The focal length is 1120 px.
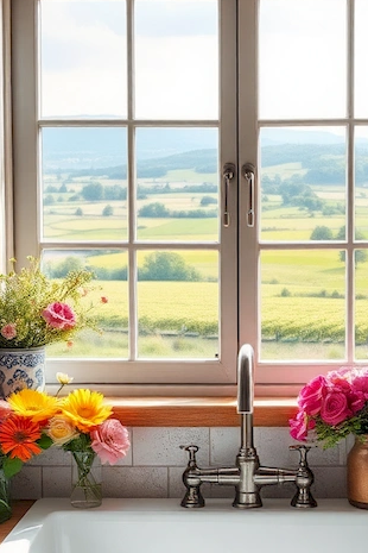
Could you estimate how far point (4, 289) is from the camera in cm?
272

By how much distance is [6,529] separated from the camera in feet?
7.99

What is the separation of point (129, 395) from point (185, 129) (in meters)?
0.67

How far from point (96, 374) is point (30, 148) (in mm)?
584

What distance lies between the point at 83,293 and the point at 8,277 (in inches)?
7.5

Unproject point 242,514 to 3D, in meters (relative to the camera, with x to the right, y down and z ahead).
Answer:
(0.13, 0.54, 2.51)

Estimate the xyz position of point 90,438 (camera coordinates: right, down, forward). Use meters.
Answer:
(-0.21, 0.36, 2.49)

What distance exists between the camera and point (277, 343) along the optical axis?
2794 millimetres

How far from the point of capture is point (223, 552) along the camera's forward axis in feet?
8.26

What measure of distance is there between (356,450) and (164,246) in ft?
2.32

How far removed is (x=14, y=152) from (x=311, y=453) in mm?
1044

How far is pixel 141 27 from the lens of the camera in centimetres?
279

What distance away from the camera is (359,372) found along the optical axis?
2585mm

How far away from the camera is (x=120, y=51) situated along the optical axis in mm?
2800

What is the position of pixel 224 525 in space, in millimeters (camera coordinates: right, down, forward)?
(93, 565, 2514)

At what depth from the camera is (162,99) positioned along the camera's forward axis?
2799 millimetres

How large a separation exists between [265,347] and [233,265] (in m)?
0.22

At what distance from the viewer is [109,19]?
110 inches
